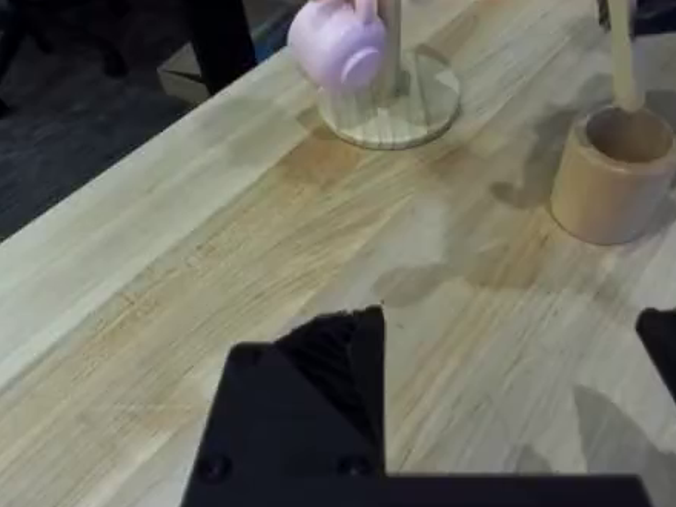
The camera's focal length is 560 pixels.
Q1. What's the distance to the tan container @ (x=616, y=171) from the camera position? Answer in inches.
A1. Approximately 10.9 inches.

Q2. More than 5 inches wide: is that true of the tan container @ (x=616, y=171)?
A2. No

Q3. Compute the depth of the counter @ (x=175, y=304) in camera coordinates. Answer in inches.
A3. The counter @ (x=175, y=304) sits about 12.1 inches away.

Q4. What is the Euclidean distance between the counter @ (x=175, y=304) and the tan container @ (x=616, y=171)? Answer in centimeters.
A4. It's about 24.2 centimeters.

